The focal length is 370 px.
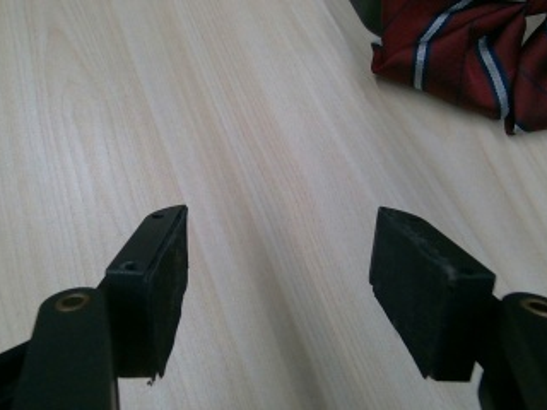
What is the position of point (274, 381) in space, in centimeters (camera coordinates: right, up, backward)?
(0.0, -7.5, -15.6)

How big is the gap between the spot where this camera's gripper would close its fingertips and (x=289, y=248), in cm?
6.1

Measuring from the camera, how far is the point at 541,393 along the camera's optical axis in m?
0.054

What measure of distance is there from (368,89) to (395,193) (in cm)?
5.6

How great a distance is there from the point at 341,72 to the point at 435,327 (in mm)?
153

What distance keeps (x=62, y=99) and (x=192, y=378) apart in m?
0.155

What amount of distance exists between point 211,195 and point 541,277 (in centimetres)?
15.1

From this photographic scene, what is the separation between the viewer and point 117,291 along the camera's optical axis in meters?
0.068

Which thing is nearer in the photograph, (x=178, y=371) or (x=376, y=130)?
(x=178, y=371)

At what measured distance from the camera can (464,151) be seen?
187 millimetres

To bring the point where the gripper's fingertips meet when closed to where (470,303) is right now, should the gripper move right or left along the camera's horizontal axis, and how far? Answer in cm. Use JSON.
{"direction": "right", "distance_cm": 3.7}

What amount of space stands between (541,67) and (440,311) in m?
0.156

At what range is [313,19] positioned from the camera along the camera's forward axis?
20.5 cm

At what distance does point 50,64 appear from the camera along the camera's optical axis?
19.4 centimetres

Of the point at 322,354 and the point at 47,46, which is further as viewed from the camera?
the point at 47,46

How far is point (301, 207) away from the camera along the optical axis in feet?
0.581

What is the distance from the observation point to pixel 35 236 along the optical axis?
0.556ft

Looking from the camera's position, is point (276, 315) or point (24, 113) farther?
point (24, 113)

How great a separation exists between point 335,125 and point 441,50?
5.6cm

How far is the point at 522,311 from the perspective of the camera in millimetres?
68

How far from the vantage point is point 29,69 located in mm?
193

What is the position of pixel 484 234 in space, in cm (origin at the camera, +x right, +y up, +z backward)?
(9.5, -1.4, -17.6)

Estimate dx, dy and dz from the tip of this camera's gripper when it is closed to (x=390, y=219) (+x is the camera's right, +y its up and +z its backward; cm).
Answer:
(2.9, 0.3, 1.9)

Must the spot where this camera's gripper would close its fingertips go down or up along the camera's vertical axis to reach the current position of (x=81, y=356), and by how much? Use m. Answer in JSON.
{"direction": "down", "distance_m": 0.016}

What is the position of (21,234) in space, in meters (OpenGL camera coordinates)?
(-0.122, -0.015, -0.169)
